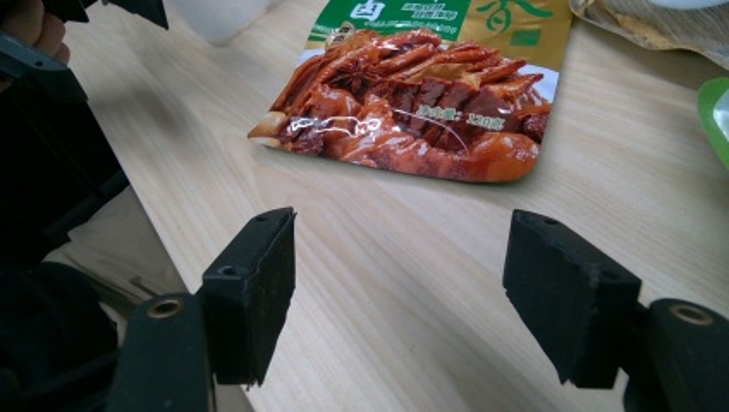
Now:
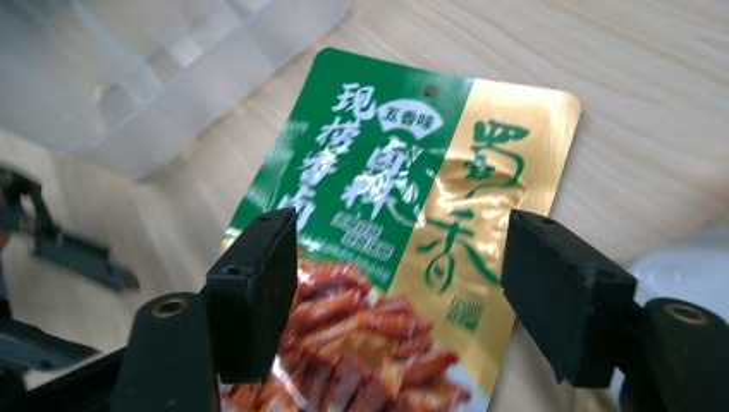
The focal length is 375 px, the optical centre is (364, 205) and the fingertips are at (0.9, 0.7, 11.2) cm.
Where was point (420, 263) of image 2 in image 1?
[481, 17]
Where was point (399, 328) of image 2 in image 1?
[471, 56]
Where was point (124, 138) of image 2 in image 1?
out of view
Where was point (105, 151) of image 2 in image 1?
out of view
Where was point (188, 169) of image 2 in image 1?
[262, 29]
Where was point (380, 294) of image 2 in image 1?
[451, 41]
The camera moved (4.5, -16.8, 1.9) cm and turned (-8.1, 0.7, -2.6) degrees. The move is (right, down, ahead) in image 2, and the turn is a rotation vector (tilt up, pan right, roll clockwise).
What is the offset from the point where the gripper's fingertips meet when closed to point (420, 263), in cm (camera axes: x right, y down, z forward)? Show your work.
In image 1: (481, 17)
Lens distortion: small
Corrected for the turn = (481, 17) rotated by (8.1, -0.7, 2.6) degrees = (496, -48)
Shift in y = -48 - 263 = -311 px
Pixels from centre = -48 - 205 = -253 px
Depth = (focal length * move down - pixels from centre * move ahead) / shift = (375 * (-16.8) - (-253) * 1.9) / (-311) = (-6300 - (-480.7)) / (-311) = -5819.3 / (-311) = 18.7 cm
Right of the camera = (x - centre x) * depth / focal length = (420 - 364) * 18.7 / 375 = 2.8 cm
Down from the camera = (y - centre y) * depth / focal length = (263 - 205) * 18.7 / 375 = 2.9 cm
Offset = (right, down, depth) - fingertips = (2.8, 2.9, 18.7) - (0.9, 0.7, 11.2) = (1.9, 2.2, 7.5) cm
Would the fingertips close on that exact spot? no
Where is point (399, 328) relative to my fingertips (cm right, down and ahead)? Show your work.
In image 1: (471, 56)
Lens distortion: small
Corrected for the turn = (471, 56) rotated by (8.1, -0.7, 2.6) degrees = (482, -3)
Shift in y = -3 - 328 = -331 px
Pixels from centre = -3 - 205 = -208 px
Depth = (focal length * move down - pixels from centre * move ahead) / shift = (375 * (-16.8) - (-208) * 1.9) / (-331) = (-6300 - (-395.2)) / (-331) = -5904.8 / (-331) = 17.8 cm
Right of the camera = (x - centre x) * depth / focal length = (399 - 364) * 17.8 / 375 = 1.7 cm
Down from the camera = (y - centre y) * depth / focal length = (328 - 205) * 17.8 / 375 = 5.8 cm
Offset = (right, down, depth) - fingertips = (1.7, 5.8, 17.8) - (0.9, 0.7, 11.2) = (0.8, 5.1, 6.6) cm
Would the fingertips close on that exact spot? no
